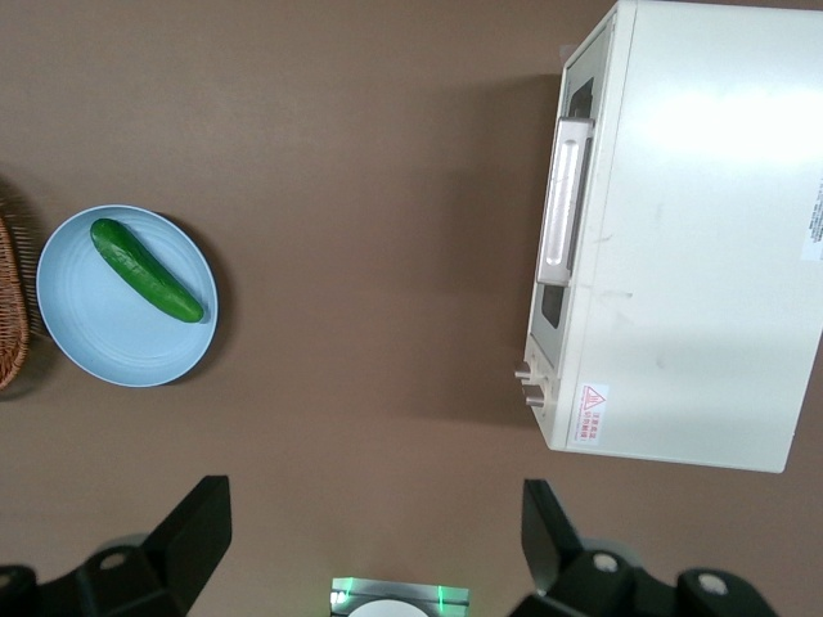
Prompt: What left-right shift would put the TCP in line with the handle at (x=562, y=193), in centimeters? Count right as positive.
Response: 12.5

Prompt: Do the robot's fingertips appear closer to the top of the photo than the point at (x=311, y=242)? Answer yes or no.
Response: no

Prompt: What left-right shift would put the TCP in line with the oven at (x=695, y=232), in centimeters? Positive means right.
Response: 22.3

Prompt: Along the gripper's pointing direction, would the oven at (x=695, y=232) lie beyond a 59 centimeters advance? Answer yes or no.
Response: no

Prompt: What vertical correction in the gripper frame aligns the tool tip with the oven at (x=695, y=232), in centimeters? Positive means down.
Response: -8.3

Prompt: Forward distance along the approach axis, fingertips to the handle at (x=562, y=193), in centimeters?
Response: 25.9

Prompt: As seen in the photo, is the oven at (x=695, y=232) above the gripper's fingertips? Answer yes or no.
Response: yes

